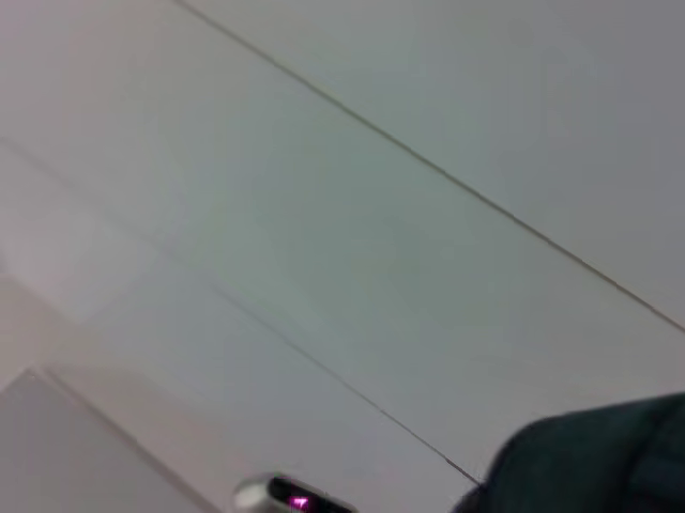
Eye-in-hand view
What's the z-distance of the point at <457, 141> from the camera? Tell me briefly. Approximately 52.3 cm.
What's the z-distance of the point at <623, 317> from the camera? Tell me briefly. Approximately 53.8 cm.
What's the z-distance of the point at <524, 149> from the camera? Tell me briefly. Approximately 49.5 cm.
